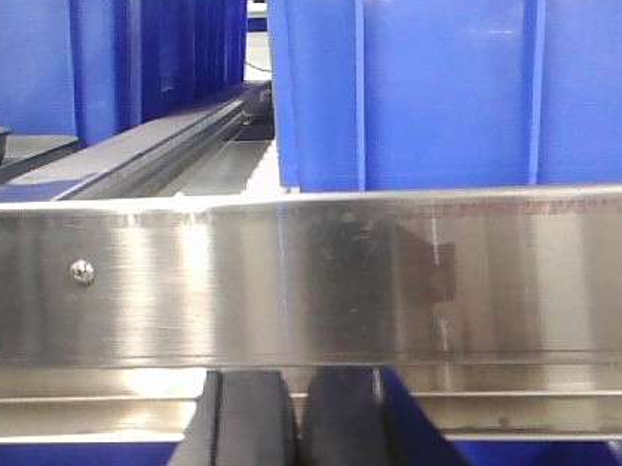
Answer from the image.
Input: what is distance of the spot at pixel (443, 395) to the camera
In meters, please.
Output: around 0.276 m
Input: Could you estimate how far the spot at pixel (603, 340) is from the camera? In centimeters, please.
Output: around 27.0 cm
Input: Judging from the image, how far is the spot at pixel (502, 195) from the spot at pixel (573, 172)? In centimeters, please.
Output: around 5.6 cm
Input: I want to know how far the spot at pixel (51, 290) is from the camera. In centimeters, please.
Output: around 27.3 cm
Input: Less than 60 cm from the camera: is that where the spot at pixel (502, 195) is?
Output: yep
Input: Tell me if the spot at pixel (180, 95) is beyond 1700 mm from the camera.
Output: nope
